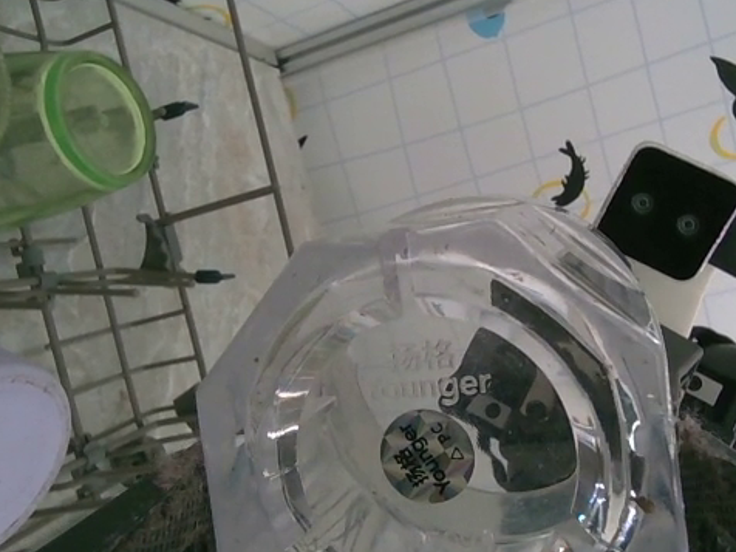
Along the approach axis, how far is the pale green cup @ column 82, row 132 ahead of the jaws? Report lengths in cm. approx. 18.7 centimeters
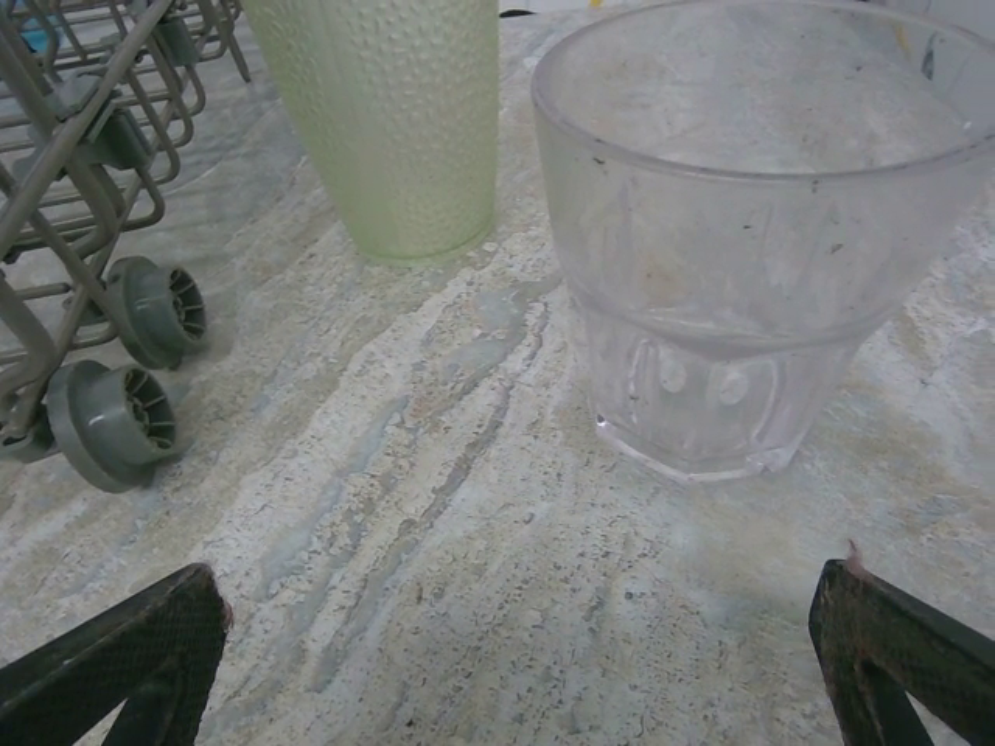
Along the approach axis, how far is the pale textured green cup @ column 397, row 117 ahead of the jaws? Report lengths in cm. approx. 12.6 centimeters
